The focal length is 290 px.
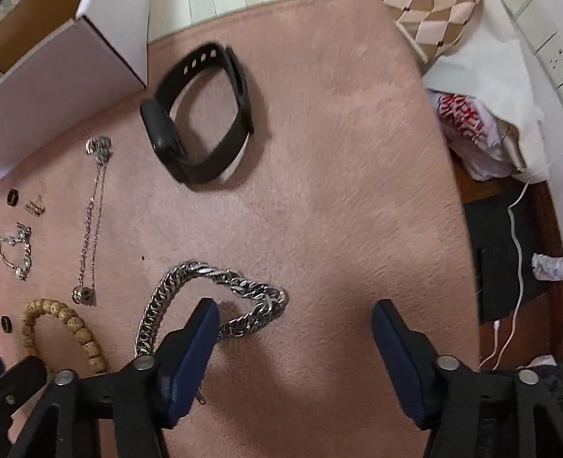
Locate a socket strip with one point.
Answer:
(554, 60)

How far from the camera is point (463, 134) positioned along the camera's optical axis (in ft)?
1.388

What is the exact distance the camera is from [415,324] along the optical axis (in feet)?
0.395

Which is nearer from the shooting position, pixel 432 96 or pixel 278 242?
pixel 278 242

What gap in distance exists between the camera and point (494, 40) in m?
0.395

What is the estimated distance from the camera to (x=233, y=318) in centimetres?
12.8

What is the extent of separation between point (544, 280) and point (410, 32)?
59.9cm

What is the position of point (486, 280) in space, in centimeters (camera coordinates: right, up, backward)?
(42.2, -10.7, -49.4)

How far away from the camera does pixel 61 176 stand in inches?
5.86

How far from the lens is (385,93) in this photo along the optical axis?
0.135m

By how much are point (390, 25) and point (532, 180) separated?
489 millimetres

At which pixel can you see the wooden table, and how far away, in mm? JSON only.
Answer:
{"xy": [345, 182], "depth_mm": 131}

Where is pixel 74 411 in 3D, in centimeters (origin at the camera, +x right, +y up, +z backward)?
(-5.4, -4.7, -5.0)

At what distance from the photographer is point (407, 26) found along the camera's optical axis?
423mm

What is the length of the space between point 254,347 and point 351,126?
0.113 meters

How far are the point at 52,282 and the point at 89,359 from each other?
0.177 feet

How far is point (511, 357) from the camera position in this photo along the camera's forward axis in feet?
1.515

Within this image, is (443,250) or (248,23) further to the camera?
(248,23)
